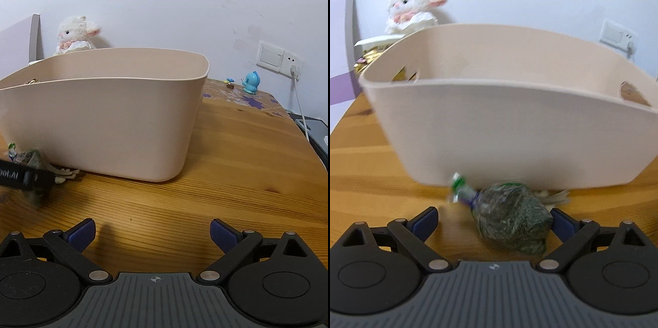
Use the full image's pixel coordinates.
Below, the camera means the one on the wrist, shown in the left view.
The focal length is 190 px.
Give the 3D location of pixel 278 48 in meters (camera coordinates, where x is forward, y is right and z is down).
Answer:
(0.452, 0.380, -0.386)

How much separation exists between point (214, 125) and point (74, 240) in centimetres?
29.7

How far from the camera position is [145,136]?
15.9 centimetres

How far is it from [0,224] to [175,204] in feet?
0.681

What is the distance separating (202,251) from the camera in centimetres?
15.5

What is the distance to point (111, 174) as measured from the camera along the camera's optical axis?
0.666ft

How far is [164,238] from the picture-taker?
0.537 ft

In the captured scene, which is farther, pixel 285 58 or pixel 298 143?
pixel 285 58

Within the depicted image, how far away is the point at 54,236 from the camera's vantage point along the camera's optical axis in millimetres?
77

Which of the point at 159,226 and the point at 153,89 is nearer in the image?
the point at 153,89

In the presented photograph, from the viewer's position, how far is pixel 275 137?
323 mm

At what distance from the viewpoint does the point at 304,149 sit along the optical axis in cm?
30.8

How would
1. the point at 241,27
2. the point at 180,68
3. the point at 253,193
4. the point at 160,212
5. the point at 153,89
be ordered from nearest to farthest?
the point at 153,89 → the point at 160,212 → the point at 253,193 → the point at 180,68 → the point at 241,27

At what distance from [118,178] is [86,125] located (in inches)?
3.14

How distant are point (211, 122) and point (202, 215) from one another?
7.98 inches

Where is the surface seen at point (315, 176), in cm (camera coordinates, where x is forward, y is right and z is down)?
(24.7, 26.1, 1.6)

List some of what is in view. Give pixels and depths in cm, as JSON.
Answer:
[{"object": "round wooden table", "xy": [245, 177], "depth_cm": 23.2}]

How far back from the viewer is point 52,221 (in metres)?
0.164
